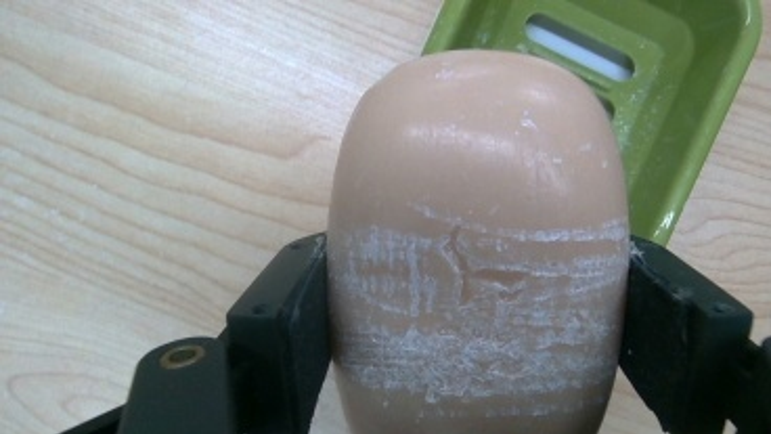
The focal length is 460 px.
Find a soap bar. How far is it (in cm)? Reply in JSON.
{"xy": [476, 261], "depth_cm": 7.2}
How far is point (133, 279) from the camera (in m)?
0.171
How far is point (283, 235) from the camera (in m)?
0.170
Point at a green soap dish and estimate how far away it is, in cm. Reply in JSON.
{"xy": [673, 95], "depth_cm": 15.5}
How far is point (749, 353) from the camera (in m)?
0.071
